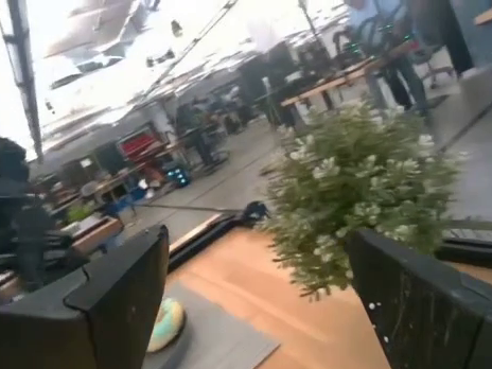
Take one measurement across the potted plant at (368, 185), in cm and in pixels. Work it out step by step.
Real span ≈ 16.8 cm
Edge pixels: (261, 228), (449, 154)
Apparent span = √((449 − 261)² + (228 − 154)²) = 202 px
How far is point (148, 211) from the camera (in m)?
3.967
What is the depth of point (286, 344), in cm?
38.9
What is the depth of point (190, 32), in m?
3.777
